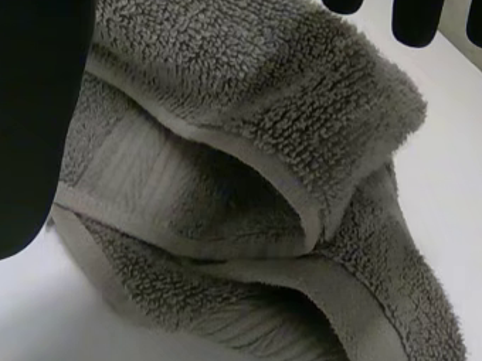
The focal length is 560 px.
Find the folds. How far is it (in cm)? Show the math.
Pixel: (231, 95)
Endpoints: (212, 340), (346, 23)
Apparent size = √((346 - 212)² + (340 - 23)²) = 344 px
Physical size ≈ 11.6 cm
Distance from the camera = focal length × physical size / apparent size = 560 × 11.6 / 344 = 18.9 cm
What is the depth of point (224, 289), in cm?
19.2
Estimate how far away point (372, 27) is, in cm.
54.4
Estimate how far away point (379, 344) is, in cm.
17.6
